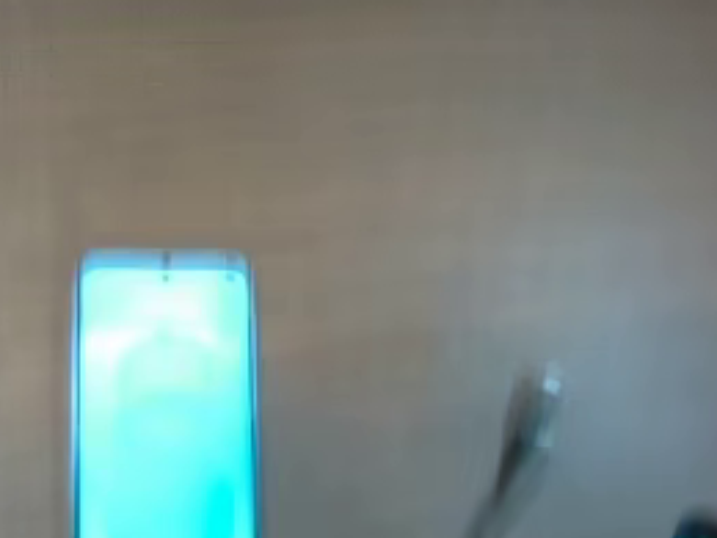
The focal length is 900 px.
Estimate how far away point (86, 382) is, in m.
0.339
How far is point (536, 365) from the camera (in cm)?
39.7
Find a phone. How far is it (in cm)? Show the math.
Position in the image: (164, 448)
Edges: (76, 488), (258, 485)
Apparent span = √((258 − 76)² + (488 − 485)²) = 182 px
Actual span ≈ 7.1 cm
Distance from the camera = focal length × actual span ÷ apparent span = 900 × 7.1 ÷ 182 = 35.1 cm
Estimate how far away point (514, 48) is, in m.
0.419
